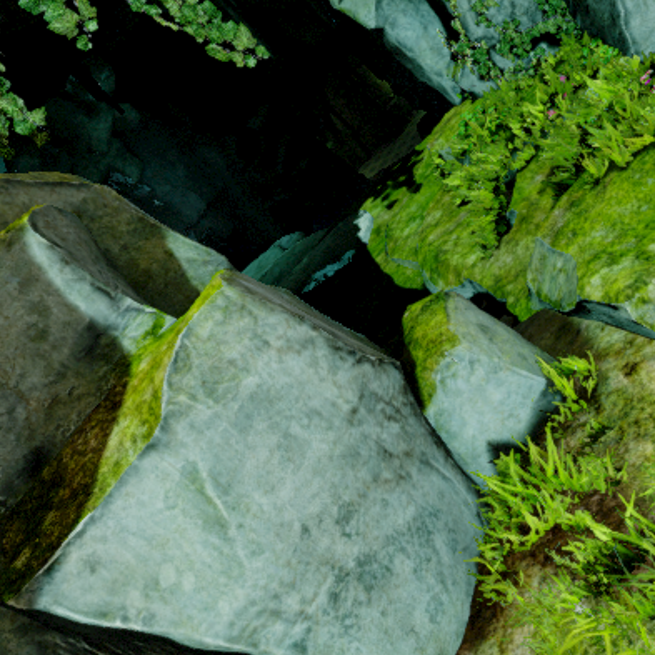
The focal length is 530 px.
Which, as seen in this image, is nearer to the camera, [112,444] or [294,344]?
[112,444]

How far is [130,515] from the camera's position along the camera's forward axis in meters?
2.43

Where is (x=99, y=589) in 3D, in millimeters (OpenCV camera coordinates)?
(-1000, 1134, 2342)

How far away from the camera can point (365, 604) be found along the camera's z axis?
2926mm

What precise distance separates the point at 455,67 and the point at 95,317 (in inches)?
301

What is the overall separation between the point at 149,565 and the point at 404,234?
789cm

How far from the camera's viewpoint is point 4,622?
246cm

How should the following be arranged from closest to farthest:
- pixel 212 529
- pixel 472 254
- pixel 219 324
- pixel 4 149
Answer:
pixel 212 529 → pixel 219 324 → pixel 4 149 → pixel 472 254

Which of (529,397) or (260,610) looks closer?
(260,610)

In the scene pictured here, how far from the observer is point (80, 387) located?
292 cm

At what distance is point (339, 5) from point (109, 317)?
25.2 feet

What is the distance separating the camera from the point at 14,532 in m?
2.62

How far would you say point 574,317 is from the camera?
461cm

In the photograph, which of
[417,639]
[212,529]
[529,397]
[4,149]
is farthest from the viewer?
[4,149]

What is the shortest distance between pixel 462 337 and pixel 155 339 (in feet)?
7.06

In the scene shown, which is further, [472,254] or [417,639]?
[472,254]

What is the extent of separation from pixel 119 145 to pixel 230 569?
23.2m

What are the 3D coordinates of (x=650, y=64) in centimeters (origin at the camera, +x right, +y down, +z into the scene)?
(361, -296, 599)

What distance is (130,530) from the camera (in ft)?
7.98

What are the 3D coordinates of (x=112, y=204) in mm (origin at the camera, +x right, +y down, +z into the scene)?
(-1766, -1017, 4251)

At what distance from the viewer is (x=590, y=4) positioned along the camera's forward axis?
6.16 meters

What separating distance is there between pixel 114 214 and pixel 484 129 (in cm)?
519

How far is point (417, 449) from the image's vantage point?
3527mm
